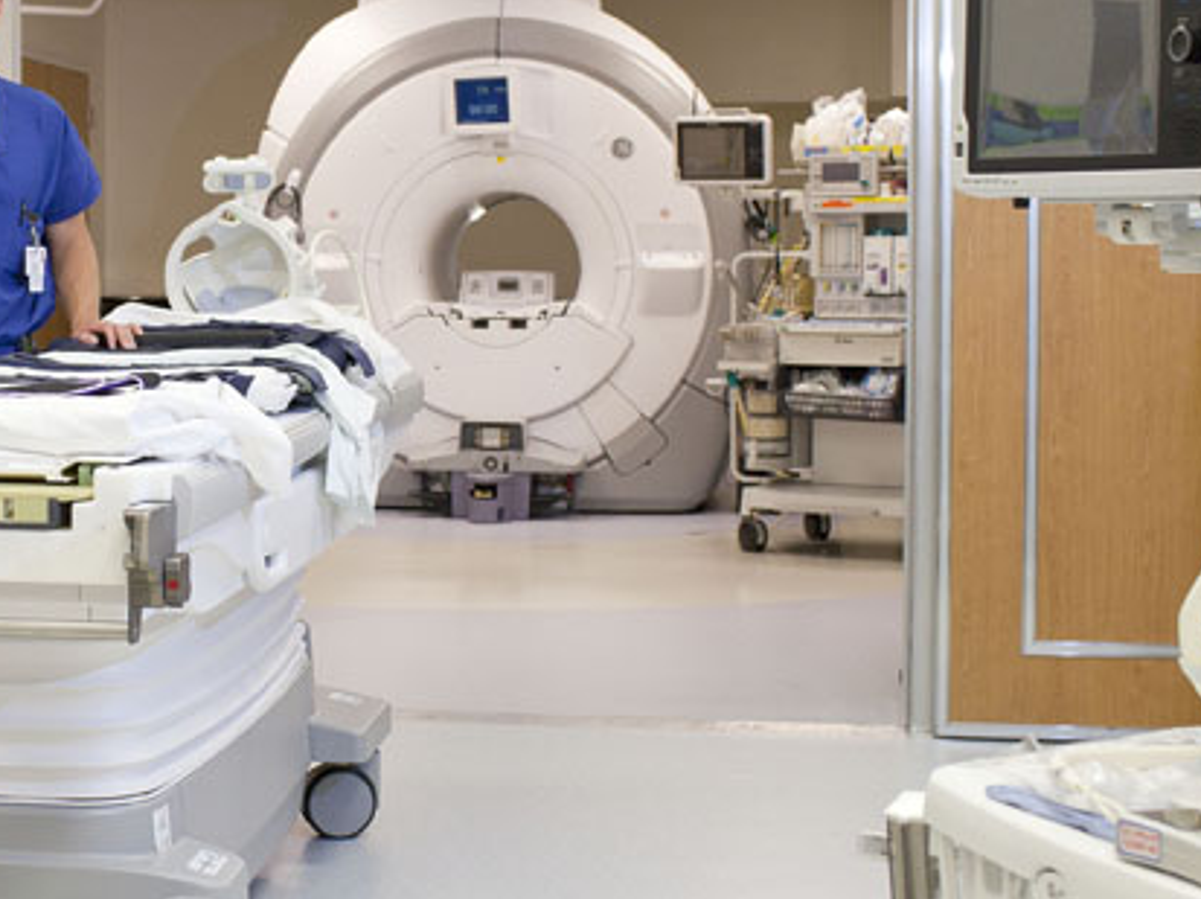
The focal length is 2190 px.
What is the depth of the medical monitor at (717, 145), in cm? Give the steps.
Endpoints: (674, 149), (772, 149)
Actual span: about 35.5 cm
Span in the image = 772 - 674 = 98 px
Depth = focal length * actual span / span in the image = 2190 * 35.5 / 98 = 793.3 cm
